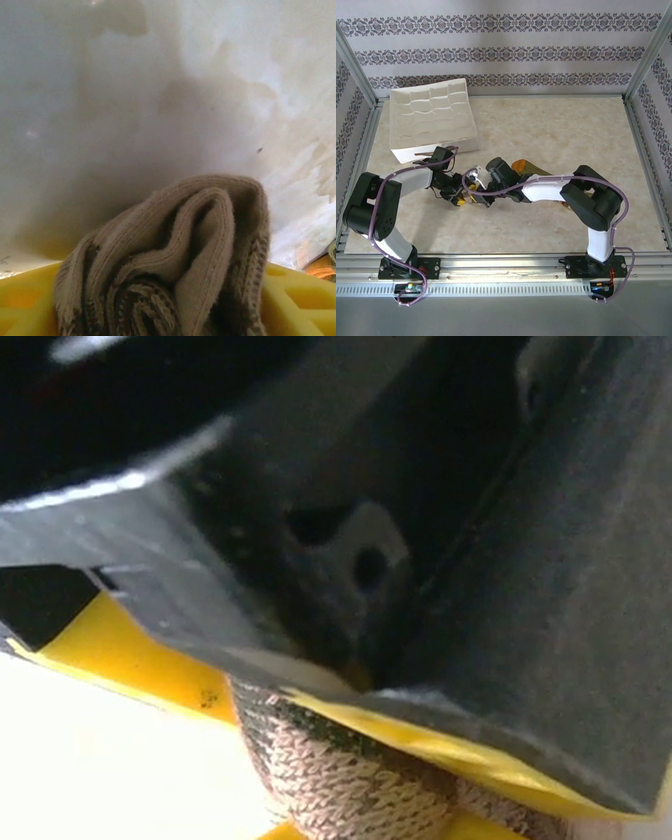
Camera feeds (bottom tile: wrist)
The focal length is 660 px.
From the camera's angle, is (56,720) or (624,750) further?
(56,720)

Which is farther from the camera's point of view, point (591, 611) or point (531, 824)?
point (531, 824)

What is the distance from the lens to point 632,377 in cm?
6.1

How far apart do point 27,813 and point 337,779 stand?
114 millimetres

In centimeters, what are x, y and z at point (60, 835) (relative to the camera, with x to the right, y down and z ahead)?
(-6.2, 5.6, 15.0)

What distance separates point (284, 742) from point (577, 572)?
39mm

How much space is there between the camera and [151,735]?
0.15 meters

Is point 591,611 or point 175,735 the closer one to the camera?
point 591,611

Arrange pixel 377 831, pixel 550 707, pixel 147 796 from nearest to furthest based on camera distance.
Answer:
pixel 550 707 → pixel 377 831 → pixel 147 796

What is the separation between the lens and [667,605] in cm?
6.2

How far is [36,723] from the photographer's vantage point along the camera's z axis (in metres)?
0.16

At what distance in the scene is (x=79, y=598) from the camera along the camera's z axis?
99 millimetres

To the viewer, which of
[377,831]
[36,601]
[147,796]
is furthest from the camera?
[147,796]

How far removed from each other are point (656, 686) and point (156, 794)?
0.12m

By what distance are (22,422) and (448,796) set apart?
60mm

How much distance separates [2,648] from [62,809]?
0.07 meters

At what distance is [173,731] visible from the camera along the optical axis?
0.494 feet

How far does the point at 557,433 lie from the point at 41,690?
14.8 cm

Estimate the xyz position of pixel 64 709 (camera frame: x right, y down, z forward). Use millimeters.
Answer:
(-66, 30, 162)

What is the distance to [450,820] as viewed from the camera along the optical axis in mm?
80

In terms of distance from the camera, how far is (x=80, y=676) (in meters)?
0.10

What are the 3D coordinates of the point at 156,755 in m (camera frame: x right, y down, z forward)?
(-0.040, 0.038, 0.150)

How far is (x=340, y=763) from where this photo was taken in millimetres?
71
